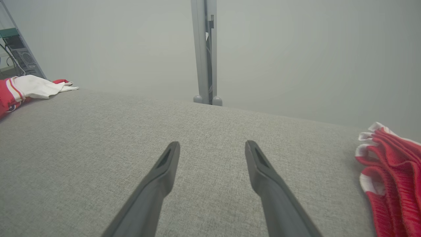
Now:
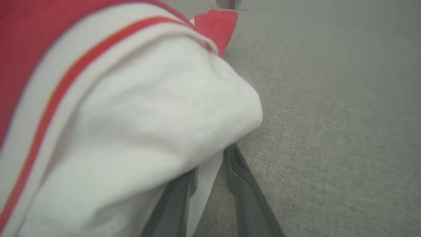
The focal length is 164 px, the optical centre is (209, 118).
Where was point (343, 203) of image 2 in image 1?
[245, 222]
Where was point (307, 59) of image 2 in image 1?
[240, 136]
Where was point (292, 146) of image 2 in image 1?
[219, 190]
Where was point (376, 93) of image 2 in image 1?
[280, 156]
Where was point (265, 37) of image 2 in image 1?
[217, 123]
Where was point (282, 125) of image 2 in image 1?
[216, 177]
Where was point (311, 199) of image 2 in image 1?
[225, 220]
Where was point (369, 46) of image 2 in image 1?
[284, 126]
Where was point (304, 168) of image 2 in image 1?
[224, 202]
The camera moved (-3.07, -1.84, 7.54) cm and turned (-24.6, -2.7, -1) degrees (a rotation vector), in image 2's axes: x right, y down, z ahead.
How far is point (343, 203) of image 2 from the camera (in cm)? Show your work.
In image 1: (245, 222)
Lens distortion: too large to triangulate
Estimated depth ≈ 7.6 cm
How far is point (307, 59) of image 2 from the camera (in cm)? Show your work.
In image 1: (240, 136)
Lens distortion: small
With the camera's turn undone = (240, 136) rotated by (24.6, 2.7, 1) degrees = (250, 64)
Disparity in x = 250 − 307 = -57 px
Pixels from centre = 250 − 209 = 41 px
Depth = (focal length × move right − pixels from centre × move ahead) ÷ disparity = (164 × (-3.07) − 41 × 7.54) ÷ (-57) = (-503.48 − 309.14) ÷ (-57) = -812.62 ÷ (-57) = 14.3 cm
